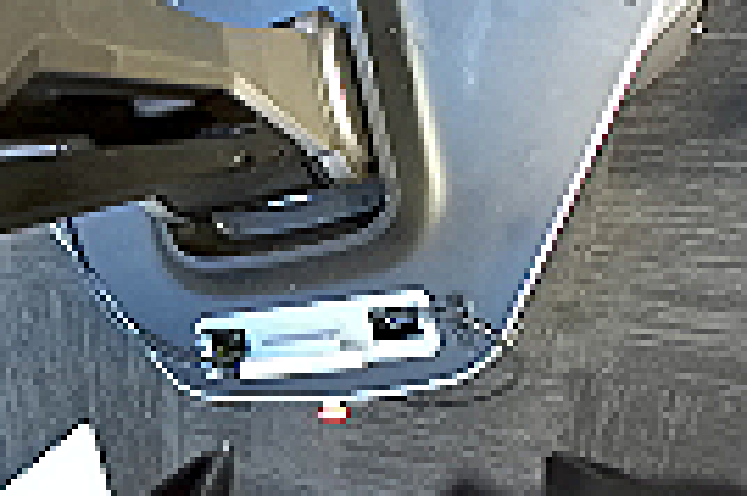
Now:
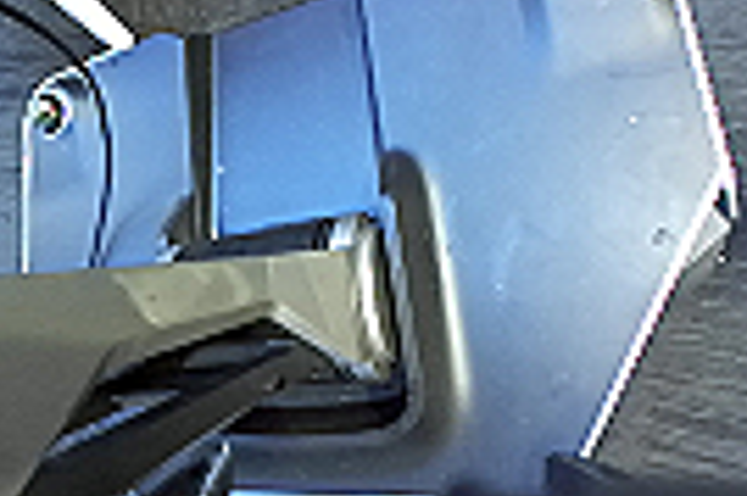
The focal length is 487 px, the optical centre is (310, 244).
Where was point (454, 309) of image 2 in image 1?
[426, 106]
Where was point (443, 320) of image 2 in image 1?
[415, 119]
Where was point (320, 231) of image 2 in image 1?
[281, 28]
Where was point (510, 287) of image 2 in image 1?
[481, 76]
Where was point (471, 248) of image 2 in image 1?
[440, 39]
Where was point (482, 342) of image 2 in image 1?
[454, 136]
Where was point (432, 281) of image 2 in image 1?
[403, 81]
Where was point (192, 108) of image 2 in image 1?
out of view
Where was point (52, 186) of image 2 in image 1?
out of view
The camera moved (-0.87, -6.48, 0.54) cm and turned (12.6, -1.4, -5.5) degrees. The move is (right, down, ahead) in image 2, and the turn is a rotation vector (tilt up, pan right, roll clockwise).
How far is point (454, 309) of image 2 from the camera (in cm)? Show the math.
In image 1: (426, 106)
Lens distortion: small
Without the rotation = (426, 106) rotated by (-12.6, 1.4, 5.5) degrees = (442, 228)
Disparity in y = 228 - 309 = -81 px
Pixels from centre = 228 - 244 = -16 px
Depth = (focal length × move down - pixels from centre × move ahead) / disparity = (487 × (-6.48) - (-16) × 0.54) / (-81) = (-3155.76 - (-8.64)) / (-81) = -3147.12 / (-81) = 38.9 cm
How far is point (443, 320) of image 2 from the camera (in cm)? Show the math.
In image 1: (415, 119)
Lens distortion: small
Without the rotation = (415, 119) rotated by (-12.6, 1.4, 5.5) degrees = (431, 239)
Disparity in y = 239 - 320 = -81 px
Pixels from centre = 239 - 244 = -5 px
Depth = (focal length × move down - pixels from centre × move ahead) / disparity = (487 × (-6.48) - (-5) × 0.54) / (-81) = (-3155.76 - (-2.7)) / (-81) = -3153.06 / (-81) = 38.9 cm
